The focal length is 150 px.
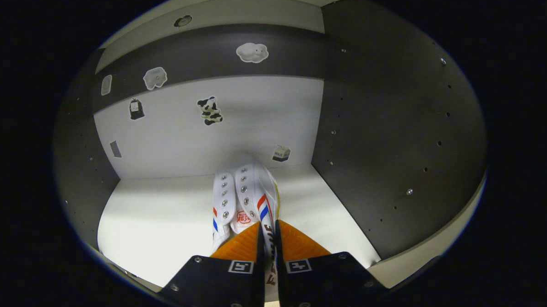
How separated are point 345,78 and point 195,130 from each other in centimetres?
25.8

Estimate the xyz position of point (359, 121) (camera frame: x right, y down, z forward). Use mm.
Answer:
(118, -50, 169)

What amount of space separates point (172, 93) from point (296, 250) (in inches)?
10.62

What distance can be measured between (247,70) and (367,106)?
18.1cm

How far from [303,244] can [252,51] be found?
10.77 inches

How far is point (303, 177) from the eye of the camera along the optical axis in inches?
11.51

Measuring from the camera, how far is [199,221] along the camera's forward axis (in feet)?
0.593

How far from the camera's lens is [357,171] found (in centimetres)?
18.5

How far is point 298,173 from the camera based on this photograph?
306mm

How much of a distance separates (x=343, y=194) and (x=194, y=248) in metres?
0.252

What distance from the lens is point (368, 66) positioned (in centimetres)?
11.9

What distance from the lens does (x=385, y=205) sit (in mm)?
127

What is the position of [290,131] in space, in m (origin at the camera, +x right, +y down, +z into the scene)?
(0.032, -0.047, 0.273)

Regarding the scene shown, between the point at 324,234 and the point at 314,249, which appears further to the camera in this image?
the point at 324,234

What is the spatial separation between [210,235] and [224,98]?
0.776 ft

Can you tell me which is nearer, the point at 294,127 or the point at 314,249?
the point at 314,249

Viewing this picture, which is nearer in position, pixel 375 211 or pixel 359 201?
pixel 375 211

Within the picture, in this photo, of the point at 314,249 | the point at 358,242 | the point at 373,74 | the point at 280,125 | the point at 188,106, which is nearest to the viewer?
the point at 314,249

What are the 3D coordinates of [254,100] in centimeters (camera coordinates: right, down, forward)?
(-2.9, -9.7, 22.1)

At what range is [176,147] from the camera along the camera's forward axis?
22.2cm

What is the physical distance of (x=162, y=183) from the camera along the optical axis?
9.50 inches

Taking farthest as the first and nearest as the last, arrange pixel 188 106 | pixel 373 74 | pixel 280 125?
pixel 280 125 → pixel 188 106 → pixel 373 74

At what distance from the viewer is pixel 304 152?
313 mm
